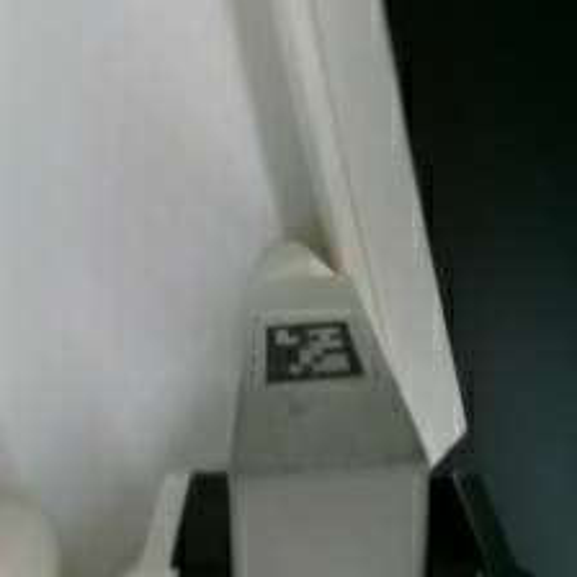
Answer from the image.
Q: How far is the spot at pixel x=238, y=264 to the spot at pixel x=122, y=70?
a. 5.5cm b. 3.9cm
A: a
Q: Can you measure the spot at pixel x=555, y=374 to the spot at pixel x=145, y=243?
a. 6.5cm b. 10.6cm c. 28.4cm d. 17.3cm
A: d
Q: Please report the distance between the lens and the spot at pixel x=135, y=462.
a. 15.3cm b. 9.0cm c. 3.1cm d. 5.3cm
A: a
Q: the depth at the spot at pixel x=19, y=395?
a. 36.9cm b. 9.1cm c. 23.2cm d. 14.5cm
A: d
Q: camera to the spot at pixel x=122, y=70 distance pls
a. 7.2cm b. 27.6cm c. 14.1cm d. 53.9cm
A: c
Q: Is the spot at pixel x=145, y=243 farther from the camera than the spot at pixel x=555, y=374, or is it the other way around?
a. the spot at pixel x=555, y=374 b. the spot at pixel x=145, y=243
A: a
